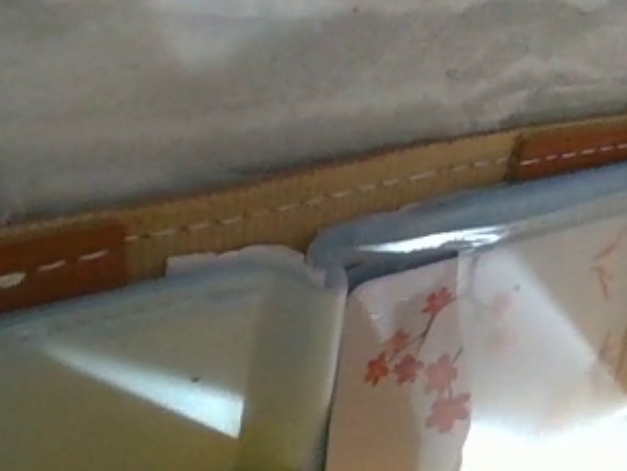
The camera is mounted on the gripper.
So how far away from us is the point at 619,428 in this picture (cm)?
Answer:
11.5
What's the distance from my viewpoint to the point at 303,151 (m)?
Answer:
0.074
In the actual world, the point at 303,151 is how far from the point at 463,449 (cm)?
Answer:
4.3
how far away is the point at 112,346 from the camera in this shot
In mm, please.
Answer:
66
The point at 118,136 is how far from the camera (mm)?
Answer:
65
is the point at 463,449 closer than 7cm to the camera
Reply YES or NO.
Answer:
NO
